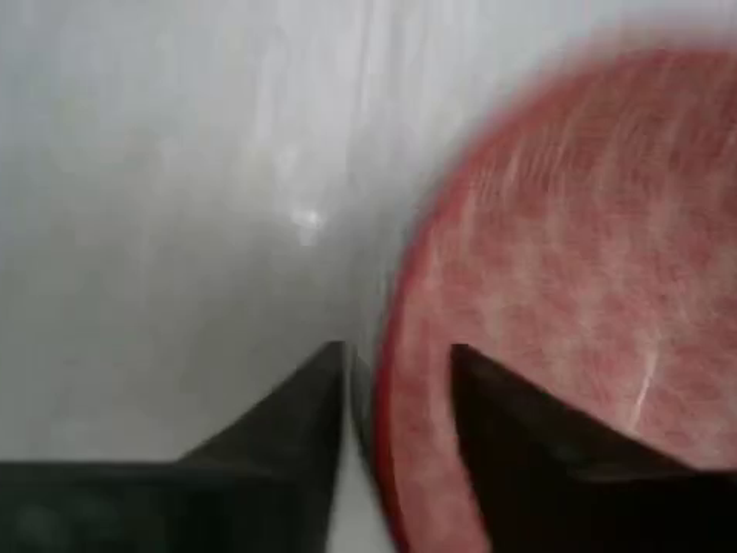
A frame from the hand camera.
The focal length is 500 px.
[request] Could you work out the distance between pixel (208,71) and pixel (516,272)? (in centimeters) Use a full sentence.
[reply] The straight-line distance between pixel (208,71) and pixel (516,272) is 9.5 cm.
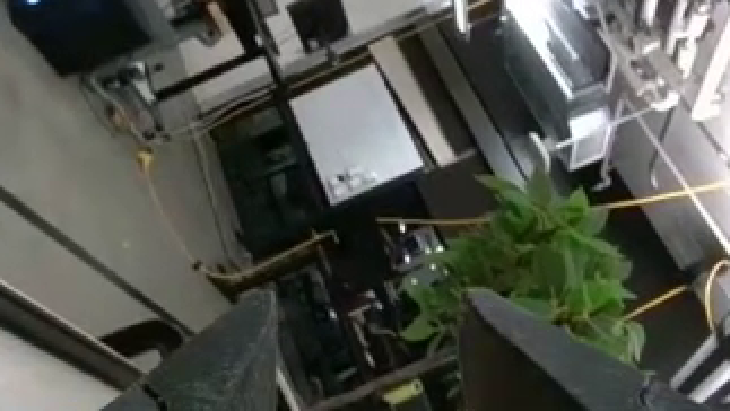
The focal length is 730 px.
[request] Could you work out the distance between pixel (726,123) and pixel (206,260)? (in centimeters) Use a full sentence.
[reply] The straight-line distance between pixel (726,123) and pixel (206,260) is 276.6 cm.
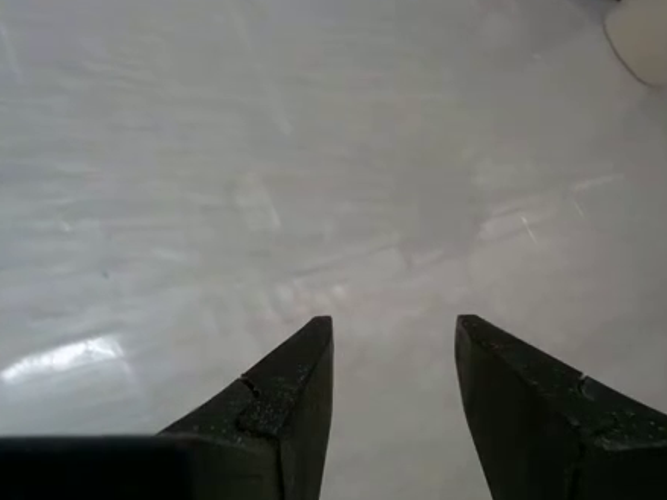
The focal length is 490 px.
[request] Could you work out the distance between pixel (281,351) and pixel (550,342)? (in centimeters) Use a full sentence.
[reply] The straight-line distance between pixel (281,351) and pixel (550,342) is 22.8 cm.
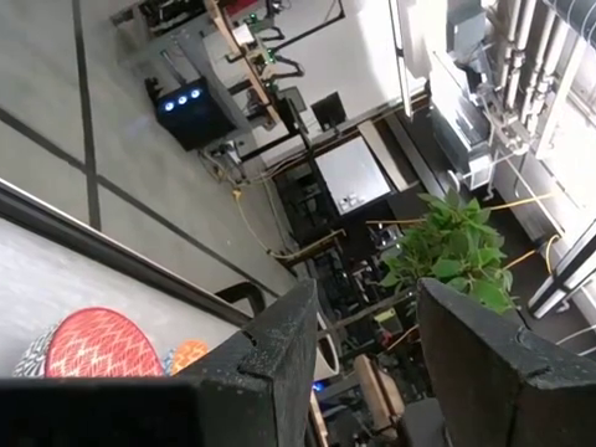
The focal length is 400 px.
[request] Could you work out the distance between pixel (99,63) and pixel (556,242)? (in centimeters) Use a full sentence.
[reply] The straight-line distance between pixel (99,63) and pixel (556,242) is 413.3 cm.
